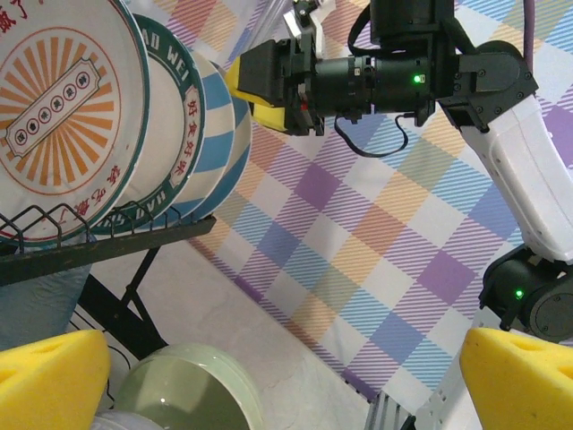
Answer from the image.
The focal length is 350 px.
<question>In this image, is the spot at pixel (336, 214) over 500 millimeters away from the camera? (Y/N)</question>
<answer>Y.</answer>
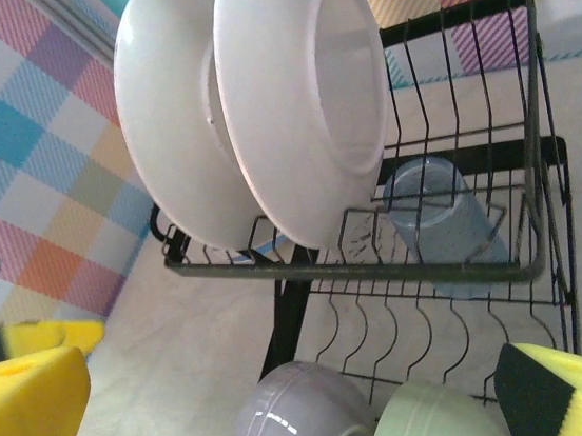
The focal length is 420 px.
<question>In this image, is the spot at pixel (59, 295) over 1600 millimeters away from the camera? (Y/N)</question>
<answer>N.</answer>
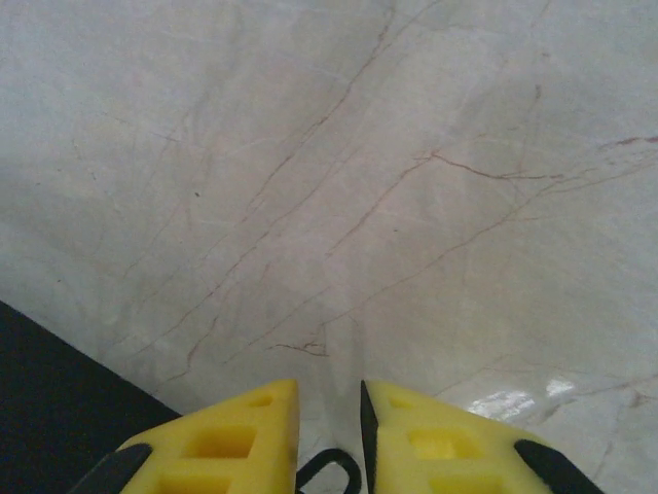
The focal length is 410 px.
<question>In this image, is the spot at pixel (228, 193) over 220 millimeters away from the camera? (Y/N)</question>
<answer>N.</answer>
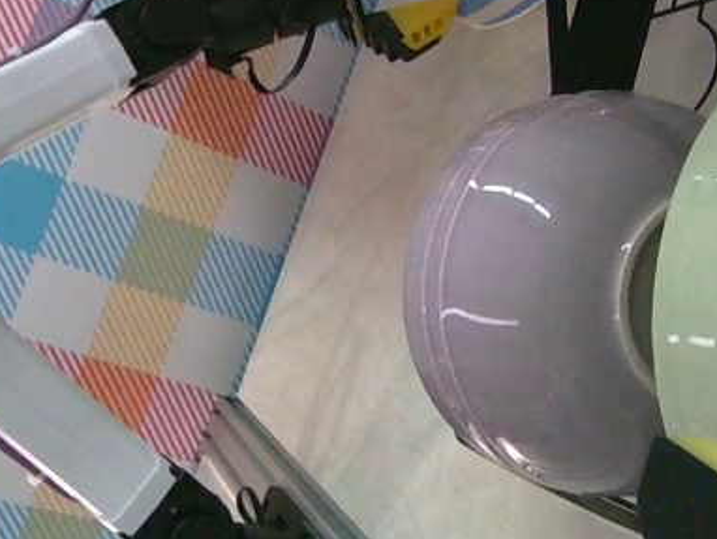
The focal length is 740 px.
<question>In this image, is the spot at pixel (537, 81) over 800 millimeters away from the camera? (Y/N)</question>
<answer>N.</answer>
